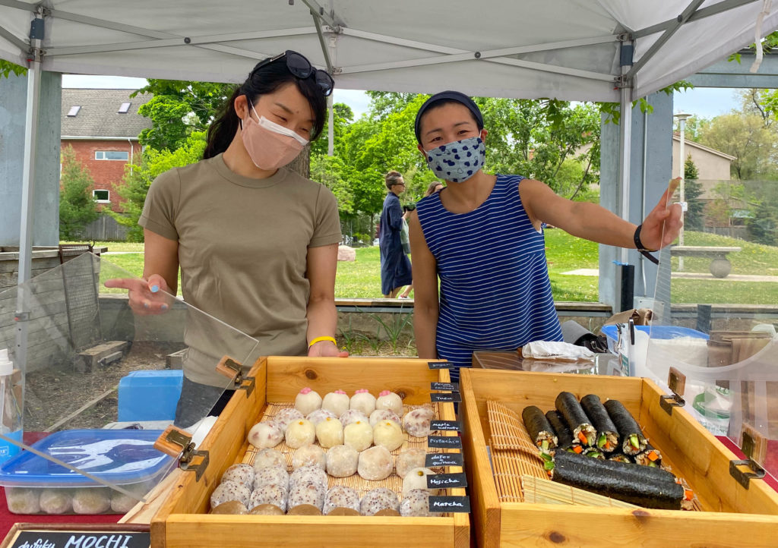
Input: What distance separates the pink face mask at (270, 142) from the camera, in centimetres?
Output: 149.6 centimetres
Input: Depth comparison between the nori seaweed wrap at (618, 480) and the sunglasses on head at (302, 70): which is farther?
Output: The sunglasses on head
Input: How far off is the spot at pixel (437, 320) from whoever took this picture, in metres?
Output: 1.883 metres
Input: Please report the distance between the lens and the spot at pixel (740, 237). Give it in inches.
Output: 53.5 inches
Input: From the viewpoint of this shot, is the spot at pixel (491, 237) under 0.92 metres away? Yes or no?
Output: No
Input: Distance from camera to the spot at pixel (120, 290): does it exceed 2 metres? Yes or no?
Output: No
